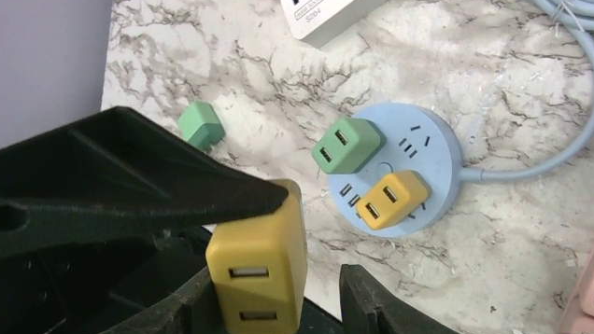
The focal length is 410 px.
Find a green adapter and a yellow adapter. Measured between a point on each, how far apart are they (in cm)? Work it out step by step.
Green adapter: pixel (346, 145), depth ≈ 28.9 cm
Yellow adapter: pixel (390, 198), depth ≈ 28.1 cm
Gap across the image ≈ 4.8 cm
Depth gap = 28.9 - 28.1 = 0.8 cm
Total distance = sqrt(gap across the image^2 + depth gap^2) = sqrt(4.8^2 + 0.8^2) = 4.9 cm
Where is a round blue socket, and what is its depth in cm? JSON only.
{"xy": [440, 168], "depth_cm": 29.9}
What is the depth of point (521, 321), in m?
0.309
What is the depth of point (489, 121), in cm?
30.1
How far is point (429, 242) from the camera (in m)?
0.342
